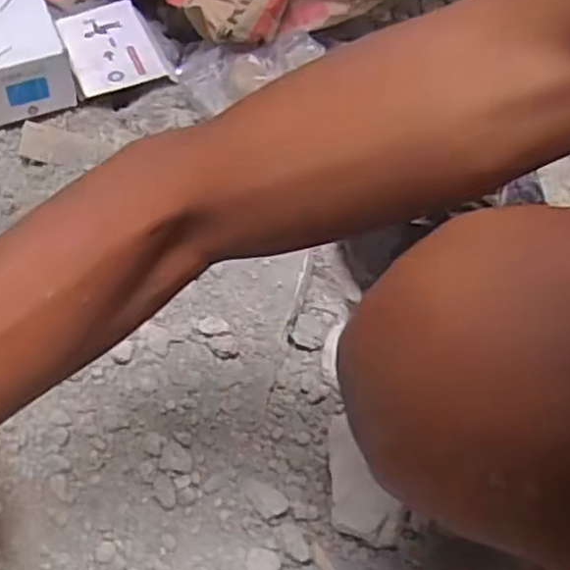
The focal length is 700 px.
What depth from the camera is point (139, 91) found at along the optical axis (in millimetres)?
758

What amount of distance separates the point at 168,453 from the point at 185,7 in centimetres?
48.2

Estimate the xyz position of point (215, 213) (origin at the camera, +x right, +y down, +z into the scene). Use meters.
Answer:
(-0.028, -0.028, 0.270)

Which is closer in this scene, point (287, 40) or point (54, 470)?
point (54, 470)

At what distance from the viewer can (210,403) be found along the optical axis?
0.558m

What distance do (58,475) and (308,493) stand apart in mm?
191

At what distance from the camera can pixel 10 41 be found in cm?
67.7

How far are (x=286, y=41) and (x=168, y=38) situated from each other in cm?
18.7

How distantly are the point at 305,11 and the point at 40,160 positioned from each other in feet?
1.041

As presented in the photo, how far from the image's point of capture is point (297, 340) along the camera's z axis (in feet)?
2.127

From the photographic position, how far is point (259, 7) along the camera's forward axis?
0.687m

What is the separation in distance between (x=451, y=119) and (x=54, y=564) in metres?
0.419

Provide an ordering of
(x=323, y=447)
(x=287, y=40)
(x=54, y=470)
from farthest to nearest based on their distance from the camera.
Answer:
(x=287, y=40) > (x=323, y=447) > (x=54, y=470)

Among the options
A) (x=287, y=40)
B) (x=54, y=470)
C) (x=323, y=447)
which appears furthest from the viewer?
(x=287, y=40)

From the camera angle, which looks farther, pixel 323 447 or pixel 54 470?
pixel 323 447

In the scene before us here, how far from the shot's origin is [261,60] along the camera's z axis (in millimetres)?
724

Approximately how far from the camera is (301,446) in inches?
22.79

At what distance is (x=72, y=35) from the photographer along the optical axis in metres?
0.780

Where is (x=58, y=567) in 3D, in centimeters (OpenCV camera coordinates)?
(-16.2, 20.1, 48.9)

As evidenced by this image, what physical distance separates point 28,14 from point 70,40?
0.212ft

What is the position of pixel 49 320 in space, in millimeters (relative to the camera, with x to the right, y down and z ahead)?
(-95, 14, 272)

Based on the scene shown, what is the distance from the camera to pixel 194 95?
0.734 meters
